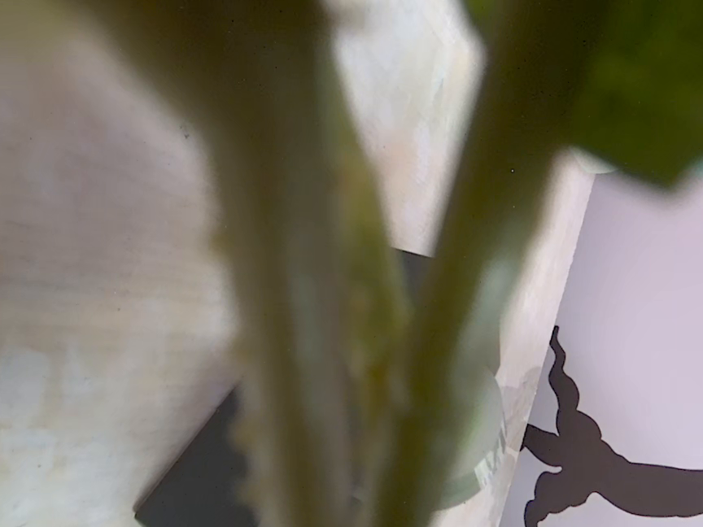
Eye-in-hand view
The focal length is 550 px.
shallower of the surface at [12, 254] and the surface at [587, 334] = surface at [12, 254]
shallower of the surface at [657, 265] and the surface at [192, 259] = surface at [192, 259]
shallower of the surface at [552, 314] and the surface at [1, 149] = surface at [1, 149]
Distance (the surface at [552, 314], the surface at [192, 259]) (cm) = 53
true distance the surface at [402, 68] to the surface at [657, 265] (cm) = 56
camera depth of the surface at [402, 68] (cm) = 21
